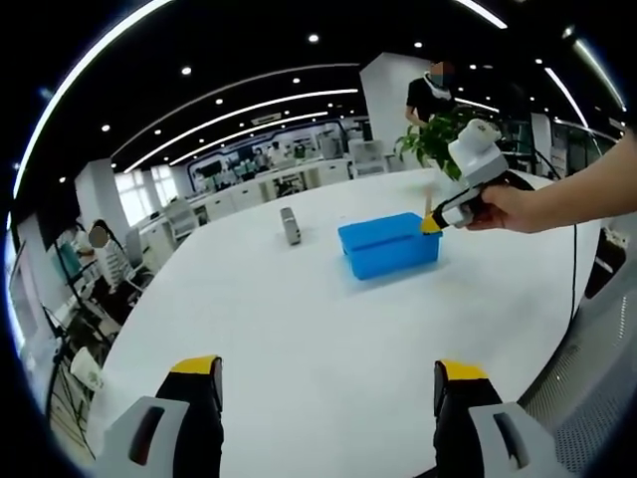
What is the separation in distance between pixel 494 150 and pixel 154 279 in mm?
882

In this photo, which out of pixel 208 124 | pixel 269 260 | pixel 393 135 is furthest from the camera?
pixel 208 124

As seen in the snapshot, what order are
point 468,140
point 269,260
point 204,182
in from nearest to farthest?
point 468,140 < point 269,260 < point 204,182

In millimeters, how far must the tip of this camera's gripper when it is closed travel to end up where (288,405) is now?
121

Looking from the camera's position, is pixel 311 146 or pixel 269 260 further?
pixel 311 146

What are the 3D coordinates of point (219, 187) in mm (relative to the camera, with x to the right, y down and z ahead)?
(-2661, -1731, 4378)

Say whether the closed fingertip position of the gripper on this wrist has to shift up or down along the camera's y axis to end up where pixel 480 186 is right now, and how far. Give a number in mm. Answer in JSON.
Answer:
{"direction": "up", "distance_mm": 149}

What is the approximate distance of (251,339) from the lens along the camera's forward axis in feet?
0.877

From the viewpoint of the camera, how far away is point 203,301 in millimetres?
371

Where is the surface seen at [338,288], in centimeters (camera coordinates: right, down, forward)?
(1.5, 4.7, 33.4)

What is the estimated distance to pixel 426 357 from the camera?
195 mm

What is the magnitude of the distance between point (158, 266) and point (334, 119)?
5023 mm

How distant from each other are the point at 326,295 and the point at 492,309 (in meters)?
0.250

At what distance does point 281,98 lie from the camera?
12.059ft

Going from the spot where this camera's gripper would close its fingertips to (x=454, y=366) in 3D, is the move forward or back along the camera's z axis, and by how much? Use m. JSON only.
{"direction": "back", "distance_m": 0.033}

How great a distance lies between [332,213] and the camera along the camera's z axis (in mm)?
655

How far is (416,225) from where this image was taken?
1.328 feet

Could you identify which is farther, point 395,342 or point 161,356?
point 161,356

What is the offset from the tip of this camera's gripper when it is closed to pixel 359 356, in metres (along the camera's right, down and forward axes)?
(0.031, 0.051, 0.103)

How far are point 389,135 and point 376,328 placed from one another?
383.6 centimetres

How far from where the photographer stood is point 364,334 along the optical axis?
0.245 m

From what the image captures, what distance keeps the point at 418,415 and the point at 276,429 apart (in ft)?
0.451

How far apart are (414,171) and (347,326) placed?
115.0 centimetres

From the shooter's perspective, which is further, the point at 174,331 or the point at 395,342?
the point at 174,331

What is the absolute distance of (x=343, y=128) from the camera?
14.695 feet

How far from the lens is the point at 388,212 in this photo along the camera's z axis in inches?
22.79

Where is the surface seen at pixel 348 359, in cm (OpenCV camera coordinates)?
(2.2, 11.3, 21.7)
